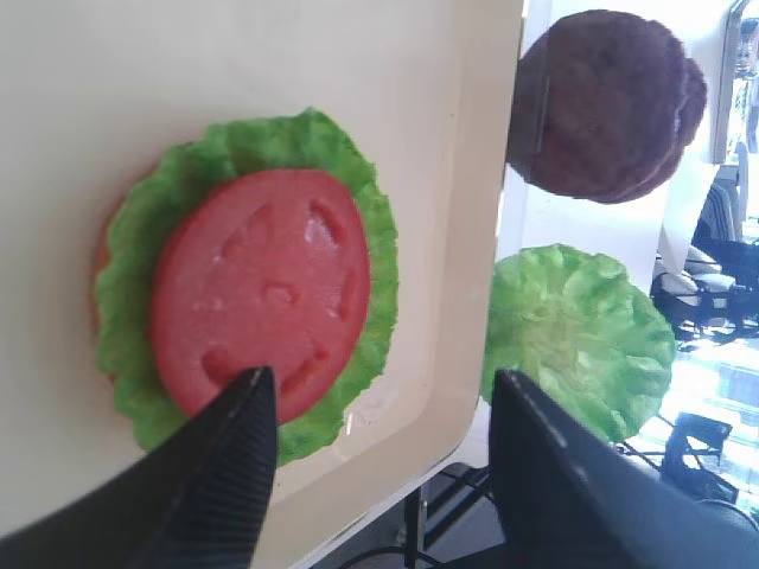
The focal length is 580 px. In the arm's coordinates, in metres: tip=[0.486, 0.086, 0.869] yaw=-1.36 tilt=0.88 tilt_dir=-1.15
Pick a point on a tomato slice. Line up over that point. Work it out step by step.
Tomato slice: pixel (261, 291)
Spot straight below the gripper: (217, 333)
Error right in the image ≈ 0.015 m
Error up in the image ≈ 0.008 m
Image right, in the arm's axes = (cos(yaw), sin(yaw)) = (cos(-1.36), sin(-1.36)) = (0.209, -0.978)
Image up, in the arm's axes = (-sin(yaw), cos(yaw)) = (0.978, 0.209)
Move = error right * image right + error up * image up = 0.015 * (0.209, -0.978) + 0.008 * (0.978, 0.209) = (0.011, -0.013) m
New position = tip + move = (0.486, 0.086) + (0.011, -0.013) = (0.497, 0.073) m
Distance to move = sqrt(0.011^2 + (-0.013)^2) = 0.017 m
Lined up before the move (within 0.02 m)? 0.017 < 0.02, so yes
